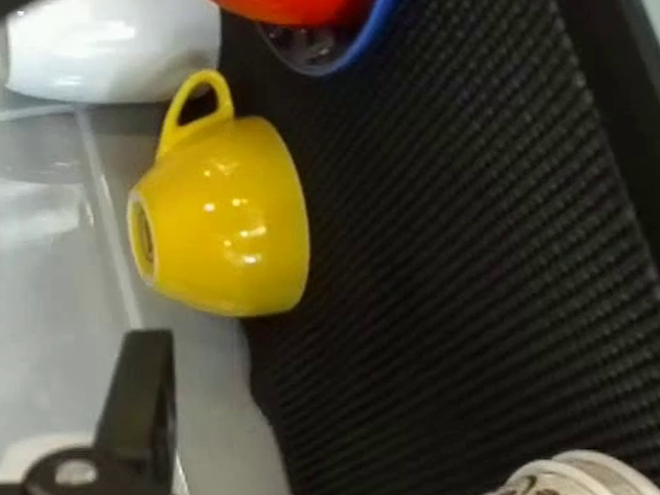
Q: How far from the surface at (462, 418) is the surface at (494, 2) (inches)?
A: 5.6 in
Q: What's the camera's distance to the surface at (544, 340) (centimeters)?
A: 31.4 cm
